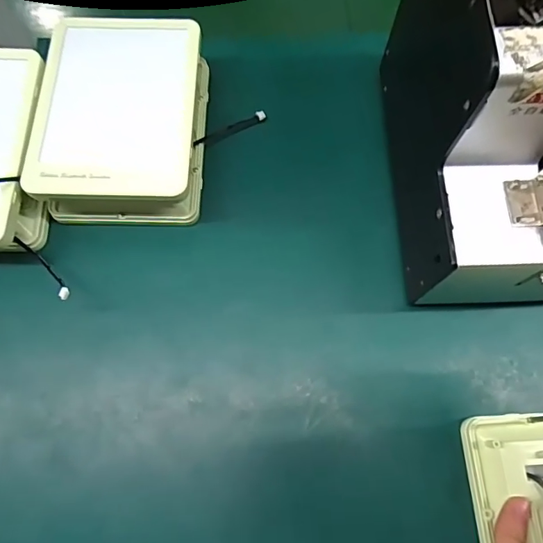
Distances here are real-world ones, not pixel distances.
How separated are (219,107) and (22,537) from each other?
0.988 ft

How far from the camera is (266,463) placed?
0.863 feet

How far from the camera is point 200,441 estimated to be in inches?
10.48

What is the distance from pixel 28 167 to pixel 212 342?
15.2 cm

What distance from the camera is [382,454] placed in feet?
0.890

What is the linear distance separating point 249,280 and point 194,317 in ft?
0.142

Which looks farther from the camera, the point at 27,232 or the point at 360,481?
the point at 27,232

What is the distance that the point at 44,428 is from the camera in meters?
0.271

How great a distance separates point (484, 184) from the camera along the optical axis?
0.234 m

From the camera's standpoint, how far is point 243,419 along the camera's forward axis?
0.890 feet

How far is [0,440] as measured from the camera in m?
0.269

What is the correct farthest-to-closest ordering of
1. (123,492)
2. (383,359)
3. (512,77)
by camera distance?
(383,359) → (123,492) → (512,77)

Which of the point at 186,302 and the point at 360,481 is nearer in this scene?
the point at 360,481

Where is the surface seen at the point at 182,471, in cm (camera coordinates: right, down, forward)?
(-5.1, 11.4, 26.1)

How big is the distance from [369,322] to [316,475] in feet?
0.315

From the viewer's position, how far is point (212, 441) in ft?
0.874

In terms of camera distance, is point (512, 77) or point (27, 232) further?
point (27, 232)

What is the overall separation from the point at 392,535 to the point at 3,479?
0.735 ft

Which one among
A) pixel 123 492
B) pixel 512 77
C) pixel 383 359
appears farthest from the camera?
pixel 383 359

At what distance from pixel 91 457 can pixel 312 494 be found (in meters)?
0.128

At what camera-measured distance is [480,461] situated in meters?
0.258

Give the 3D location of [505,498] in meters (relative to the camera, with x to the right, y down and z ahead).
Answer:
(0.125, 0.122, 0.246)

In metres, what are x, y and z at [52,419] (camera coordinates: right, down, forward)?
(-0.130, 0.088, 0.273)
